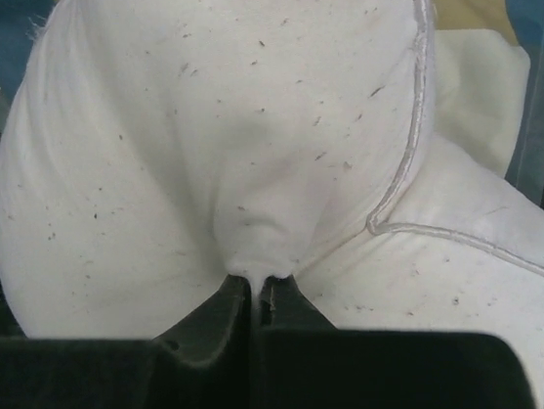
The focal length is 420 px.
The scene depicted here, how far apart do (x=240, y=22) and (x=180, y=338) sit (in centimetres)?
10.5

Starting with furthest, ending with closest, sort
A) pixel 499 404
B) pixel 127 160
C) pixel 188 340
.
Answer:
pixel 127 160, pixel 188 340, pixel 499 404

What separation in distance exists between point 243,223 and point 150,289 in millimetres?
57

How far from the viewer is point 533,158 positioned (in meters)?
0.356

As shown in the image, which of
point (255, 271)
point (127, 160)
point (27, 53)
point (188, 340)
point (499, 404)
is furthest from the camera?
point (27, 53)

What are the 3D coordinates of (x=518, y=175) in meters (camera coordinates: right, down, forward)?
(0.212, -0.025, 0.358)

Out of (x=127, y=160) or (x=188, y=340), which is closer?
(x=188, y=340)

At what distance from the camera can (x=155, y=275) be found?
0.566 ft

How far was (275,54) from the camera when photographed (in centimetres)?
14.1

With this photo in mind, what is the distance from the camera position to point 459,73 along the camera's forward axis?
35.2 cm

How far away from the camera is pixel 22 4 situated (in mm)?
345

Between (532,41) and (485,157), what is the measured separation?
10.2 cm

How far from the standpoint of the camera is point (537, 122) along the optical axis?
0.354 metres

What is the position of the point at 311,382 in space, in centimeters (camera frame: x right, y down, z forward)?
(0.3, 1.3, 3.1)

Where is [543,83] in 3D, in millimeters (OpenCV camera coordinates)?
(229, -102, 351)

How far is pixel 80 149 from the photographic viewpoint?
0.172 metres

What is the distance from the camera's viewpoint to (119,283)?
0.576 ft

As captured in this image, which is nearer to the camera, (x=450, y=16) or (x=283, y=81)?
(x=283, y=81)

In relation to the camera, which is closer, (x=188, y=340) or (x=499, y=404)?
(x=499, y=404)

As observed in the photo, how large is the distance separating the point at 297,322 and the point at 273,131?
7.3 cm

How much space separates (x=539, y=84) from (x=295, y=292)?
351mm

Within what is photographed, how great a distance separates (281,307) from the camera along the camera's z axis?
0.316 feet

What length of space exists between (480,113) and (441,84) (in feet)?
0.135
